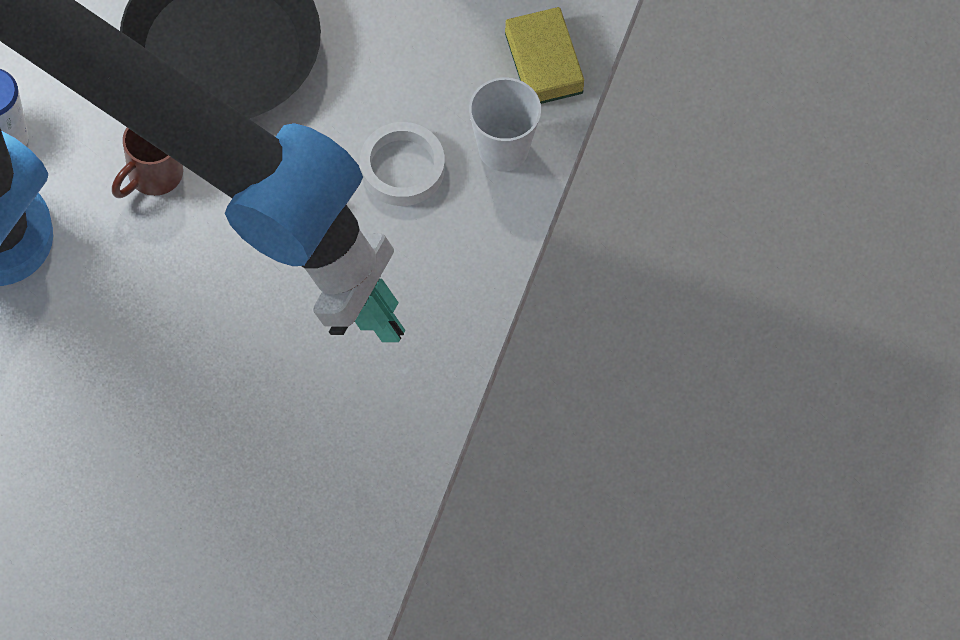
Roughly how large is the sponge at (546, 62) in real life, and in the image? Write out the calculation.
Actual span ≈ 11.2 cm
Edges: (530, 14), (558, 99)
Span in pixels = √((558 - 530)² + (99 - 14)²) = 89 px
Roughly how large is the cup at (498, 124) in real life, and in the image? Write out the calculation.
Actual span ≈ 10.6 cm
Edges: (486, 164), (514, 79)
Span in pixels = √((514 - 486)² + (164 - 79)²) = 89 px
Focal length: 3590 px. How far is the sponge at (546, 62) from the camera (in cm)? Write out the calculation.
Depth = focal length × actual span / span in pixels = 3590 × 11.2 / 89 = 451.8 cm
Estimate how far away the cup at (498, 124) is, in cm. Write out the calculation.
Depth = focal length × actual span / span in pixels = 3590 × 10.6 / 89 = 427.6 cm
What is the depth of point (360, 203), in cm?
423.2
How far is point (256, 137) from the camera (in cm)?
363.4
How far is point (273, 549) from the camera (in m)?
4.04
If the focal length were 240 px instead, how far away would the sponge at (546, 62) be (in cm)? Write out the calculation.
Depth = focal length × actual span / span in pixels = 240 × 11.2 / 89 = 30.2 cm
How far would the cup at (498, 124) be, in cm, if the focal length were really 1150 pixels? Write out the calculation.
Depth = focal length × actual span / span in pixels = 1150 × 10.6 / 89 = 137.0 cm
